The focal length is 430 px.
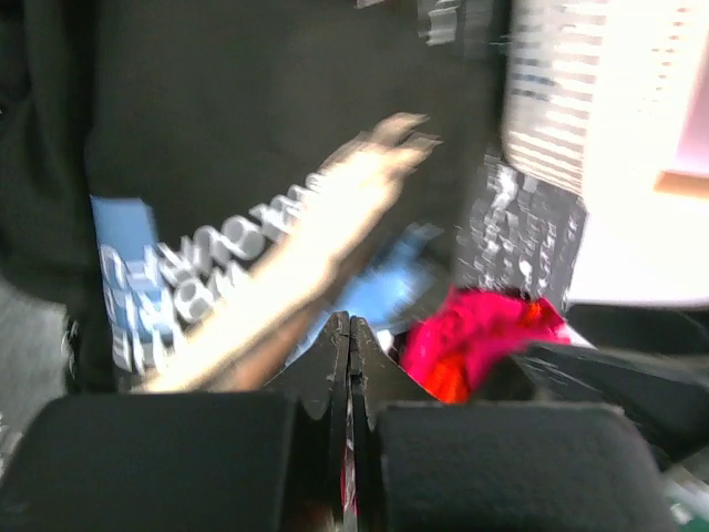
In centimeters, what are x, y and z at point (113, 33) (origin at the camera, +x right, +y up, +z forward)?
(-7.7, 7.5, 13.6)

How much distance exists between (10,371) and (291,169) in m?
0.143

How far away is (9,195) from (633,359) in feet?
0.843

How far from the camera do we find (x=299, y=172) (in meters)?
0.183

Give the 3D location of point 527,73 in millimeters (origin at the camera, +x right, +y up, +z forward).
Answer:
(133, 152, 331)

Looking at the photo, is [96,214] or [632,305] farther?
[632,305]

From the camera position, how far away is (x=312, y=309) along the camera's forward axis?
0.720 ft

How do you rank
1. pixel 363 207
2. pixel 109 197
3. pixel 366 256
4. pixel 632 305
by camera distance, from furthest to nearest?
pixel 632 305 → pixel 366 256 → pixel 363 207 → pixel 109 197

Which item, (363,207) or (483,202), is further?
(483,202)

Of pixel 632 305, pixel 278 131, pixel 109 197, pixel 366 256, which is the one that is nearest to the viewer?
pixel 109 197

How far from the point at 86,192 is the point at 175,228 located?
0.107 ft

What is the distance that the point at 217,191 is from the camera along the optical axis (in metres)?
0.159

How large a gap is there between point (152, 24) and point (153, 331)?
106 millimetres

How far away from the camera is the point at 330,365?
93mm

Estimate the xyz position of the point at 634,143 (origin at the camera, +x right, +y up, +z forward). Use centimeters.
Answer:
(30.0, 13.6, 46.0)

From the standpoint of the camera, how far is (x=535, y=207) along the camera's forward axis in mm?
483

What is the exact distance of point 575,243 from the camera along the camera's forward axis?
24.20 inches

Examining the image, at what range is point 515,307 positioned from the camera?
49.0 centimetres

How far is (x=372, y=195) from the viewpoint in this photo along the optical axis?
0.743 ft

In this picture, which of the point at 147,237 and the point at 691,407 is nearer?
the point at 147,237

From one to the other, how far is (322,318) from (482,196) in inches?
8.98

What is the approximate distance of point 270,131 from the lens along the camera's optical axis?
6.57 inches

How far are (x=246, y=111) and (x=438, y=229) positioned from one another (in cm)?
16.5
